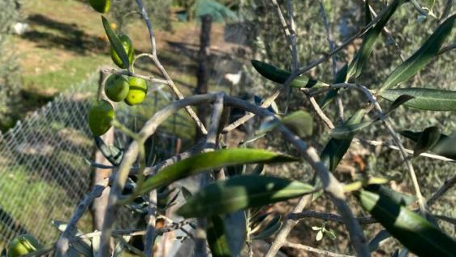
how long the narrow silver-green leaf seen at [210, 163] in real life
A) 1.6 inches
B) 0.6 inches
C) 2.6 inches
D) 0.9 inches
C
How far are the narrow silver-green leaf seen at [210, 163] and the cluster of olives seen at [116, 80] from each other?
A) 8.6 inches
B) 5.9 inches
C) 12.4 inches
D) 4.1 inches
D
